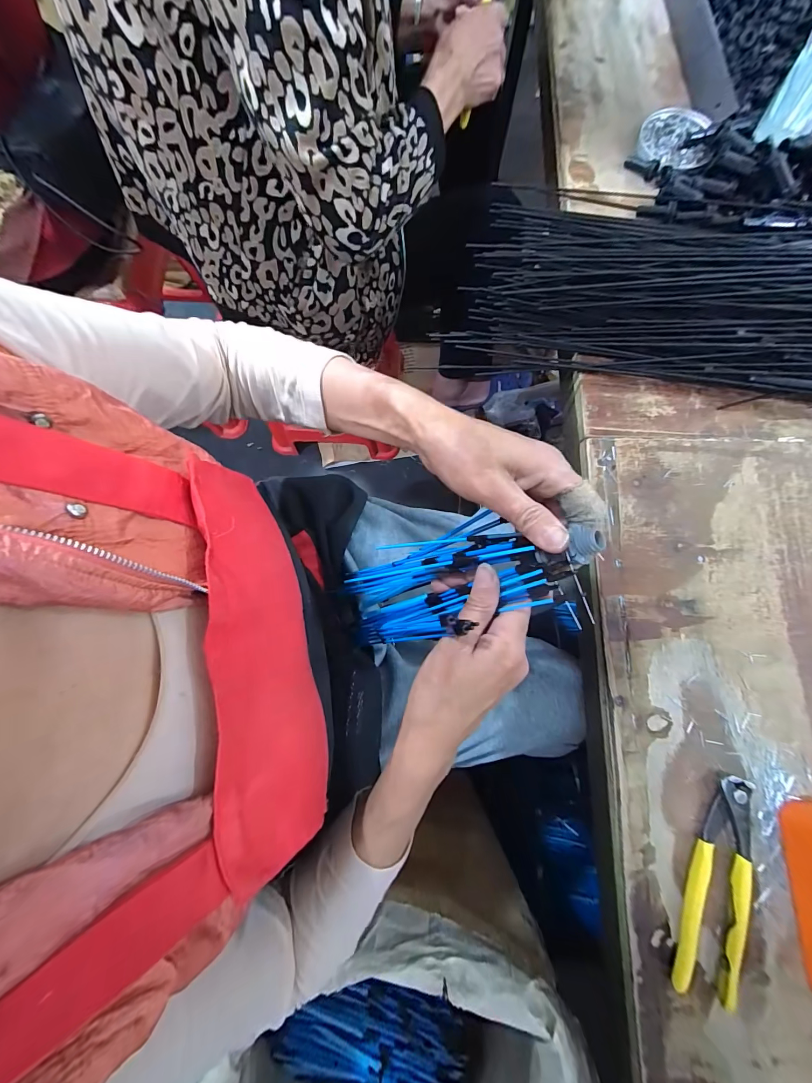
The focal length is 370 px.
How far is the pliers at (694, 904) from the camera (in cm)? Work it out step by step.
Edge pixels: (752, 785), (720, 1003)
True span parallel to the image plane ≈ 17.8 cm
Apparent span = √((752 − 720)² + (1003 − 785)²) = 220 px
Distance = focal length × true span ÷ apparent span = 370 × 17.8 ÷ 220 = 29.9 cm
